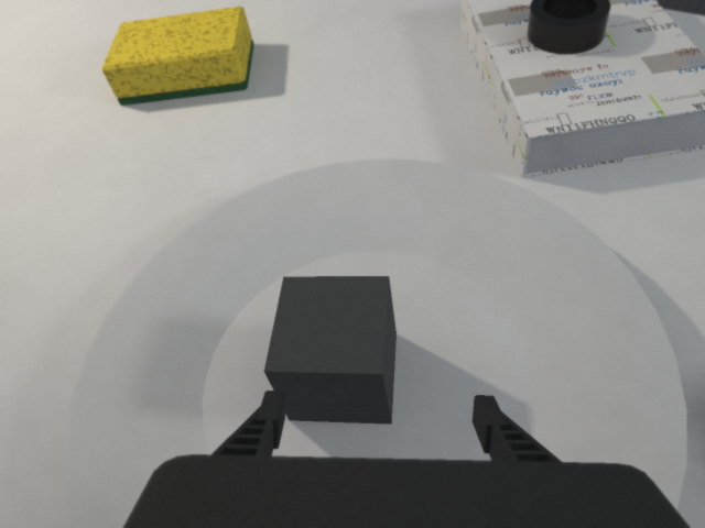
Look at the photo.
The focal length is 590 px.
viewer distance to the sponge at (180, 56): 0.42 meters.
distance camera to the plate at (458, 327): 0.29 meters.
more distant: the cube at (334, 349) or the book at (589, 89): The book.
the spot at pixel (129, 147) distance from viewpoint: 0.42 meters.
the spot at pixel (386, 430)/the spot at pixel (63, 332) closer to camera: The spot at pixel (386, 430).
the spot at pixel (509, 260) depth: 0.30 meters.
